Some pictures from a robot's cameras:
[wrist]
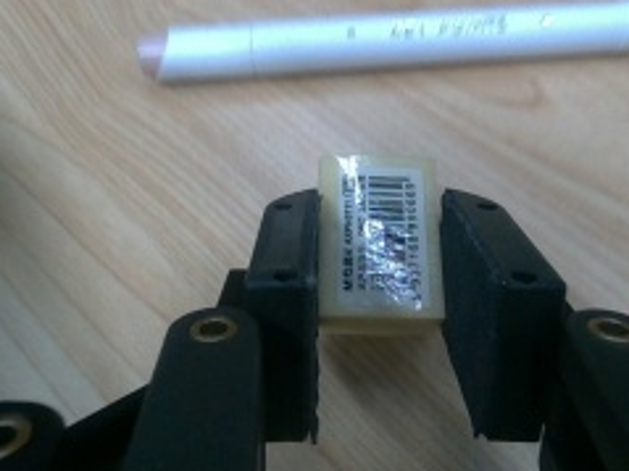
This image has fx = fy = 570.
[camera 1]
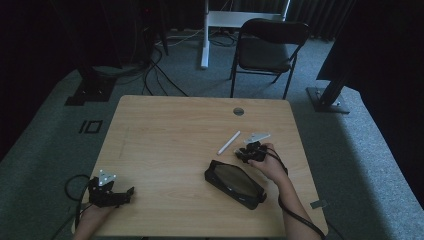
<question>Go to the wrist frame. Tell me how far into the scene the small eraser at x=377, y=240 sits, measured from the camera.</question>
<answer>98 millimetres</answer>
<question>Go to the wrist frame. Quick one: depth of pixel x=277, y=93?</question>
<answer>144 millimetres</answer>
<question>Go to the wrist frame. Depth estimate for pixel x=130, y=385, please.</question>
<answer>116 millimetres</answer>
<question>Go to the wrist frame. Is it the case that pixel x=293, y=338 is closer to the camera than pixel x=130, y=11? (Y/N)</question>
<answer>Y</answer>
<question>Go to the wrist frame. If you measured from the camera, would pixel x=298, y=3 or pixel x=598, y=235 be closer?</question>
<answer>Pixel x=598, y=235</answer>
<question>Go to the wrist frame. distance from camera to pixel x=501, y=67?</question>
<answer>145 millimetres</answer>
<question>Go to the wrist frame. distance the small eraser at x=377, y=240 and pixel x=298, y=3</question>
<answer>88 millimetres</answer>
